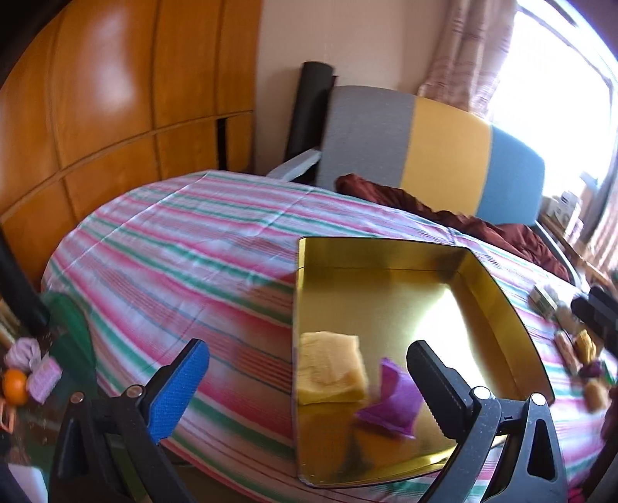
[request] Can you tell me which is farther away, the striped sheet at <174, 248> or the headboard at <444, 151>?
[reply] headboard
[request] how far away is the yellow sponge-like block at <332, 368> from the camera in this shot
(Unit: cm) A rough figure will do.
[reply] 18
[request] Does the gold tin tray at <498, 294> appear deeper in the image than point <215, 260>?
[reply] no
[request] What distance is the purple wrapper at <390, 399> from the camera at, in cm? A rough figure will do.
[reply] 16
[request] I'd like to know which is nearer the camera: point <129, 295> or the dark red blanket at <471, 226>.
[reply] point <129, 295>
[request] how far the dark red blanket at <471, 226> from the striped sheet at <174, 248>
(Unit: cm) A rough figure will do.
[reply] 64
